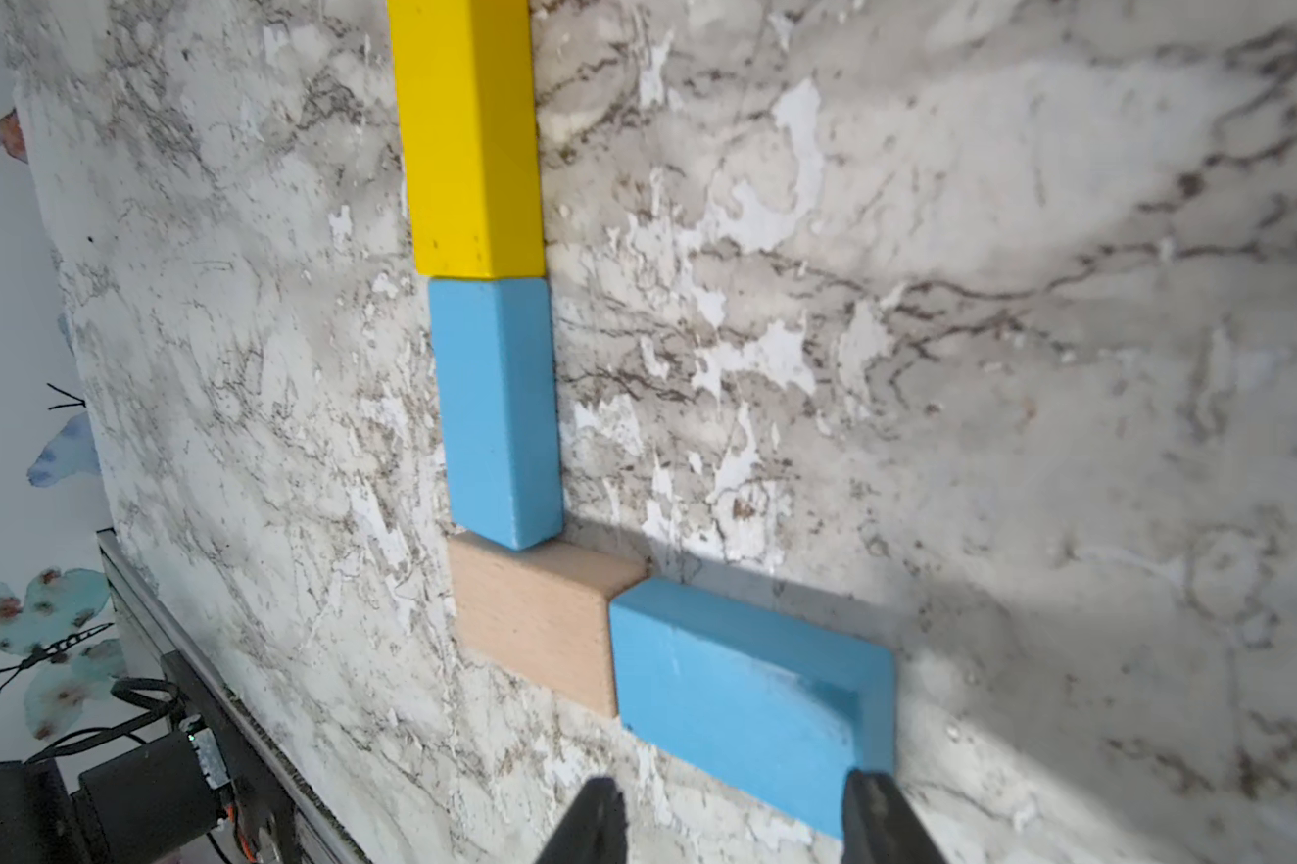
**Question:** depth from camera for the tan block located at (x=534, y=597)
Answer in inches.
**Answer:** Approximately 6.0 in.

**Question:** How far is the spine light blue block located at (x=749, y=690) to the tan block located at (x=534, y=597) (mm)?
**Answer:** The distance is about 60 mm.

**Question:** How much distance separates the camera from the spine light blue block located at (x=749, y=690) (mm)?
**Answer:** Roughly 117 mm from the viewpoint.

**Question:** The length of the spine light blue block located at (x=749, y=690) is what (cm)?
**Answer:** Best guess, 5.8 cm.

